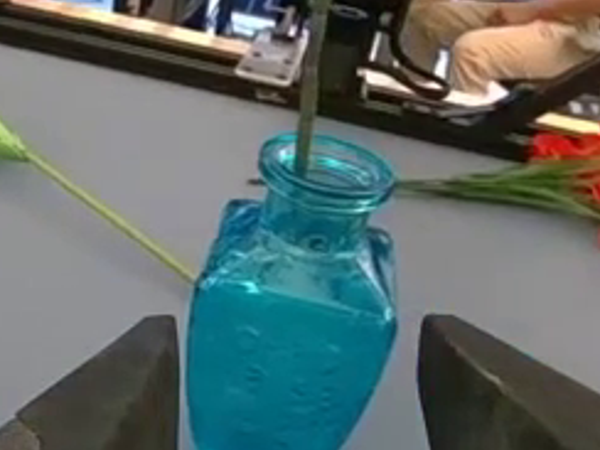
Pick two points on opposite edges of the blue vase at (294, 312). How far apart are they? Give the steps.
Physical span ≈ 6.5 cm
Endpoints: (198, 286), (393, 339)
Span in pixels = √((393 - 198)² + (339 - 286)²) = 202 px
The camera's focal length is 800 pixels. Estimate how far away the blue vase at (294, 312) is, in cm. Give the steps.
Depth = focal length · physical span / span in pixels = 800 · 6.5 / 202 = 25.7 cm
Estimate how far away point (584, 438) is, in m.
0.07
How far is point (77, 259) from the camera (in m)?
0.43
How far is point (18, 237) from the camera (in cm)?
43.5
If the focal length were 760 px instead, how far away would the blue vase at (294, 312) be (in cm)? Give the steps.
Depth = focal length · physical span / span in pixels = 760 · 6.5 / 202 = 24.5 cm
